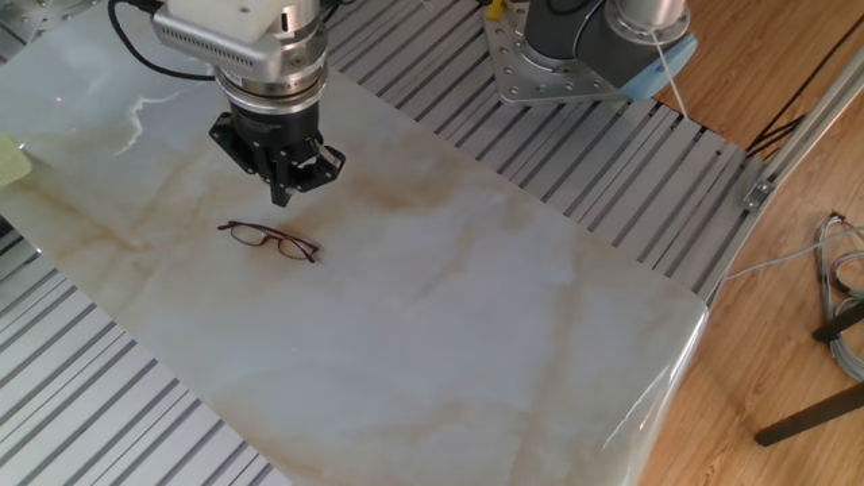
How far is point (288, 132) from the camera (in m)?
0.521
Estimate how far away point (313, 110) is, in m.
0.528
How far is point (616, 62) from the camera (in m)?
0.880
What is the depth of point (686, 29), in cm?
83.3
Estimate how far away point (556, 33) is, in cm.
94.1
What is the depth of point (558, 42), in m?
0.957
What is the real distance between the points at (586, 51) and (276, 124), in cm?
57.0
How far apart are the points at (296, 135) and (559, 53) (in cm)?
59.0
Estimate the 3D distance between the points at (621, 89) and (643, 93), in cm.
3.5
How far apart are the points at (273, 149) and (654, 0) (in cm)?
51.6
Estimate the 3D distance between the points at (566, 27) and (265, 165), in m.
0.546
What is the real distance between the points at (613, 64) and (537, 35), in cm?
14.7
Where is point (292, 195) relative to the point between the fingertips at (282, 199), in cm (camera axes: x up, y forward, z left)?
0.3, -1.9, -1.4
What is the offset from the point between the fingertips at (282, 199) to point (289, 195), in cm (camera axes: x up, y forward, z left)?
0.3, -2.2, -1.2
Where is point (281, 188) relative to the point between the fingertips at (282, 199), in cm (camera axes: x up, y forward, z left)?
0.8, -3.5, -0.7
